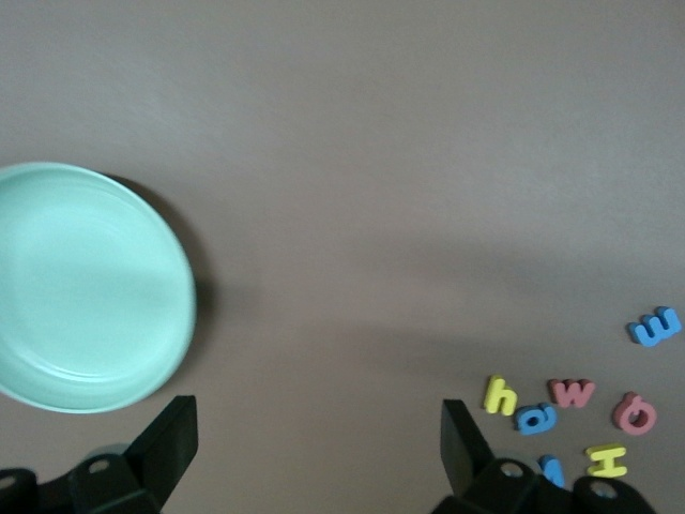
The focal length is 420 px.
[request] What's the z-distance of the letters near (573, 394) from the camera, in centimeters? Digits only.
[reply] 37
[request] Kindly provide the distance between the green plate near (86, 289) and the letters near (573, 394). (in centimeters) Digits only.
[reply] 43
[request] The green plate near (86, 289) is how far from the camera, in centimeters? Digits only.
[reply] 34
[request] Along the viewing direction, how far away is point (213, 331), in centimeters? Digits only.
[reply] 35
[request] From the camera, how far is point (59, 115), in centimeters? Digits only.
[reply] 32
